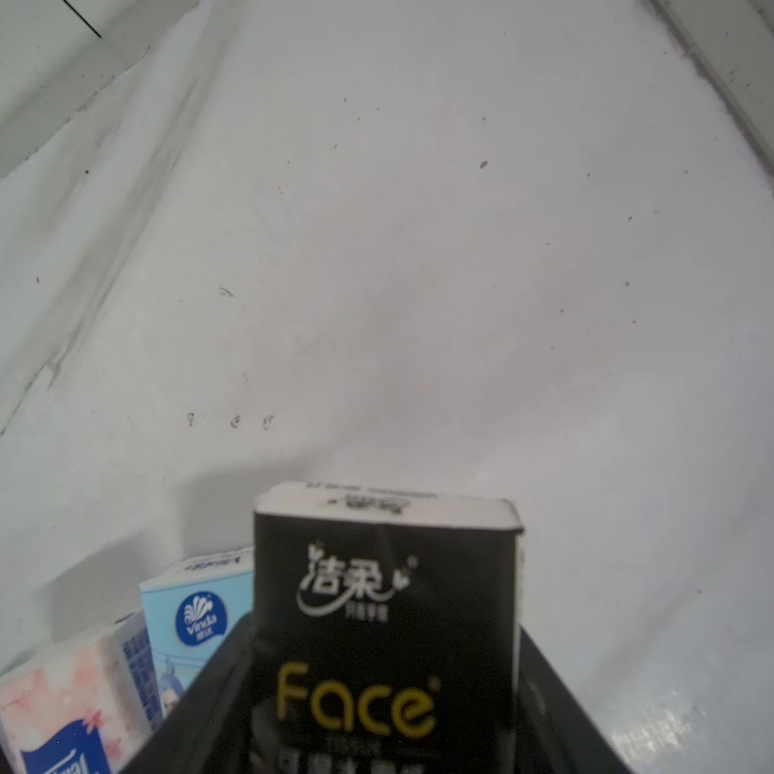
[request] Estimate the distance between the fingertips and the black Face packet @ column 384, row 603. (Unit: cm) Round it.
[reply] About 3 centimetres from the black Face packet @ column 384, row 603.
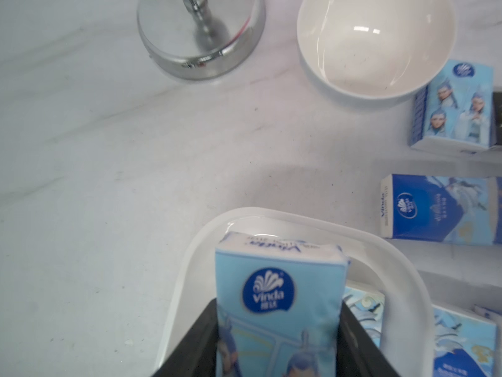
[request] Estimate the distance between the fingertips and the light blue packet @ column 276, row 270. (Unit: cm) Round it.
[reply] About 4 centimetres from the light blue packet @ column 276, row 270.
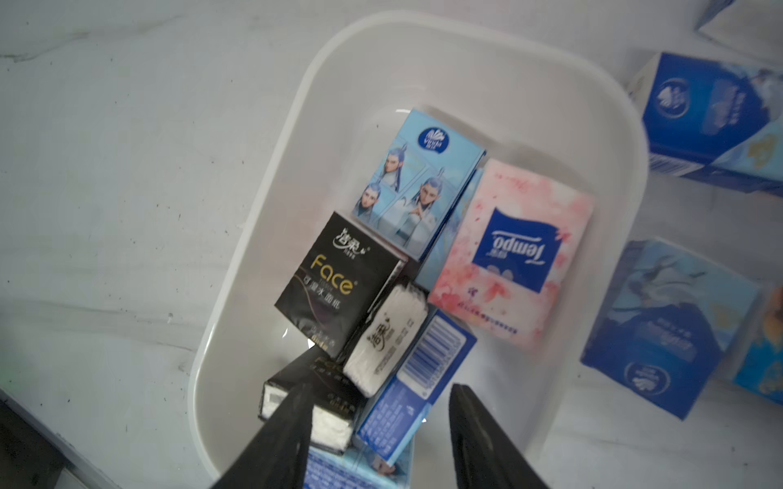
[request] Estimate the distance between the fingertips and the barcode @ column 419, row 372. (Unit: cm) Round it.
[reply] About 4 centimetres from the barcode @ column 419, row 372.
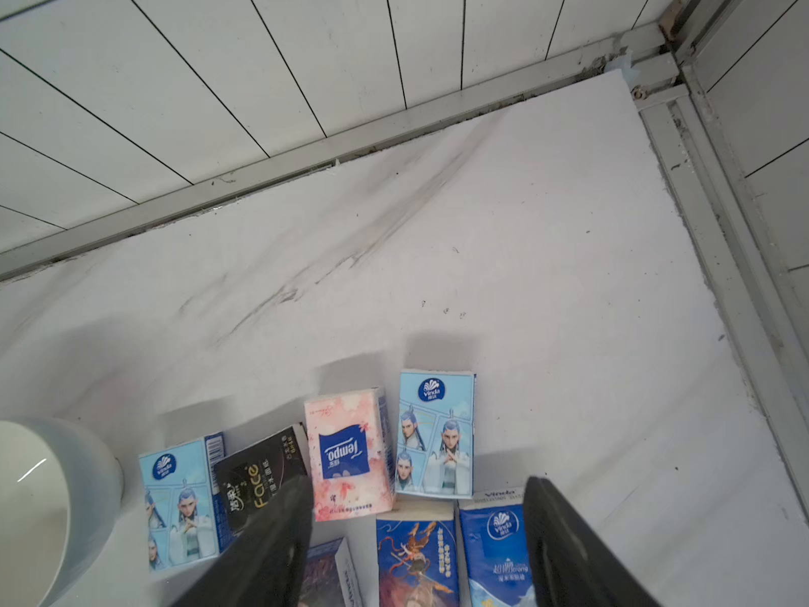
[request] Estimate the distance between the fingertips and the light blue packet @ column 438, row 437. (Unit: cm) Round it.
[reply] About 13 centimetres from the light blue packet @ column 438, row 437.
